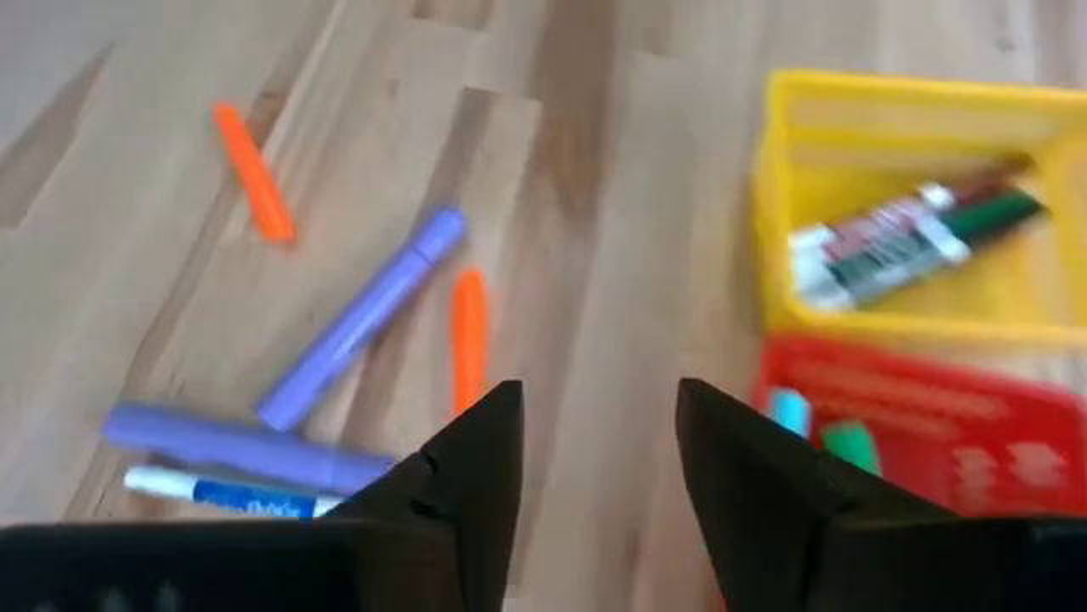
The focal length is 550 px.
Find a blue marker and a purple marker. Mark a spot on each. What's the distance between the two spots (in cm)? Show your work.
Blue marker: pixel (157, 481), depth ≈ 21.3 cm
Purple marker: pixel (296, 391), depth ≈ 22.1 cm
Offset across the image ≈ 6.2 cm
Depth offset = 22.1 - 21.3 = 0.8 cm
Total distance = √(offset across the image² + depth offset²) = √(6.2² + 0.8²) = 6.3 cm
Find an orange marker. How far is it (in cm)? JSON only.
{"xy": [274, 221], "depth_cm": 25.5}
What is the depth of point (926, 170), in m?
0.271
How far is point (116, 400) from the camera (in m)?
0.231
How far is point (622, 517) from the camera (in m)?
0.222
